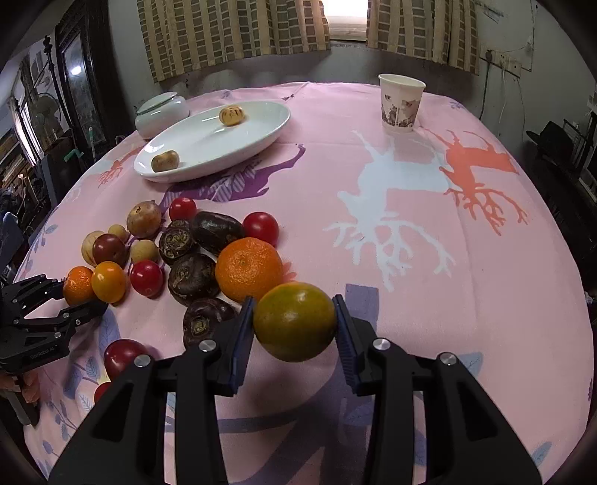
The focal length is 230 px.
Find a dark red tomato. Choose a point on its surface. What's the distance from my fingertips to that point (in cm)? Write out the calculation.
Where the fingertips would meet: at (297, 306), depth ≈ 12.9 cm
Dark red tomato: at (258, 224), depth ≈ 17.5 cm
Ahead = object depth − fingertip depth = 17.5 − 12.9 = 4.6 cm
Right of the fingertips ≈ -3.0 cm
Down from the fingertips ≈ -5.1 cm
Distance = √(ahead² + right² + down²) = √(4.6² + (-3.0)² + (-5.1)²) = 7.5 cm
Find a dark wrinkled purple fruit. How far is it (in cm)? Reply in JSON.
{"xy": [204, 313], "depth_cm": 13.2}
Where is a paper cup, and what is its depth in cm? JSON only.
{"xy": [401, 91], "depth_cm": 24.2}
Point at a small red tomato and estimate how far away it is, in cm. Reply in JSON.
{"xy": [183, 207], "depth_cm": 19.8}
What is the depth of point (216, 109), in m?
0.382
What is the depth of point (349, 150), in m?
0.268
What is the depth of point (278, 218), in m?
0.206
